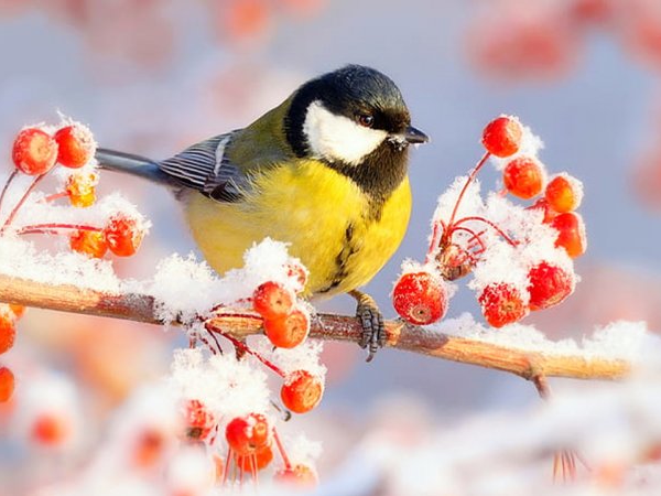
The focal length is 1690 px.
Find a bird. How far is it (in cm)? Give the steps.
Pixel: (304, 184)
Edge pixels: (103, 168), (407, 184)
Span in pixels = √((407 − 103)² + (184 − 168)²) = 304 px
Actual span ≈ 9.8 cm
Depth = focal length × actual span / span in pixels = 1690 × 9.8 / 304 = 54.5 cm
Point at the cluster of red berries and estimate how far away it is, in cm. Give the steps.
Pixel: (496, 239)
Edge pixels: (430, 323), (562, 173)
Span in pixels = √((562 − 430)² + (323 − 173)²) = 200 px
Actual span ≈ 4.9 cm
Depth = focal length × actual span / span in pixels = 1690 × 4.9 / 200 = 41.4 cm
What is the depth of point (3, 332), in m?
0.403
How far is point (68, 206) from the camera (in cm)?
41.2
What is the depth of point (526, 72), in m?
0.769
